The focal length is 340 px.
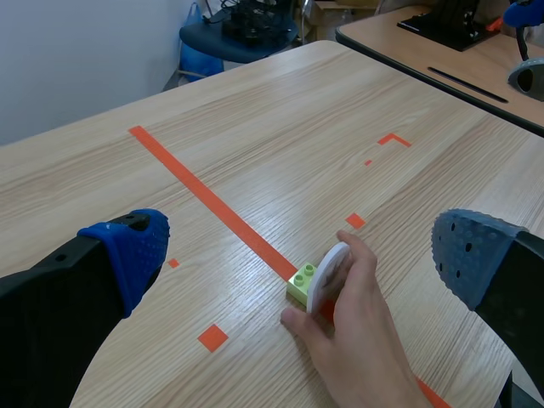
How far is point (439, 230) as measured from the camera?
108 millimetres

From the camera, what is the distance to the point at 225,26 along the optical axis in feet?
4.90

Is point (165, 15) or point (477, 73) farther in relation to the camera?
point (165, 15)

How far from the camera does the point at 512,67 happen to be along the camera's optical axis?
78.6 centimetres

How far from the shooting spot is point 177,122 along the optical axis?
0.51 metres

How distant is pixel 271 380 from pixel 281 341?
35mm

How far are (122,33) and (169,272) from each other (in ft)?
4.50

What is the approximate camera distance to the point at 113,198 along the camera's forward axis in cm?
40.2

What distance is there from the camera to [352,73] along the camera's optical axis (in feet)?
2.25

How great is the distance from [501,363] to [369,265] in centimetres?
16.5

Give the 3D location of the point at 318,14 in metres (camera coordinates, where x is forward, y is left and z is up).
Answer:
(2.020, -0.264, 1.195)

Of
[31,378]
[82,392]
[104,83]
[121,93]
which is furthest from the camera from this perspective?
[121,93]

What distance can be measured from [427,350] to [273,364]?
5.83 inches

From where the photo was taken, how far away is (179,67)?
1893mm

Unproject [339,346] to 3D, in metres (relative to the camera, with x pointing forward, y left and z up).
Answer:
(0.250, -0.048, -0.102)

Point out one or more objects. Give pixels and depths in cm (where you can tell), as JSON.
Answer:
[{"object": "lime-green brick", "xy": [302, 284]}, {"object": "leaf disc", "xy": [330, 276], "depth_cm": 30.1}]

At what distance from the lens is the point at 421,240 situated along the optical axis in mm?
403

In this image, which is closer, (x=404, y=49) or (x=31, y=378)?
(x=31, y=378)
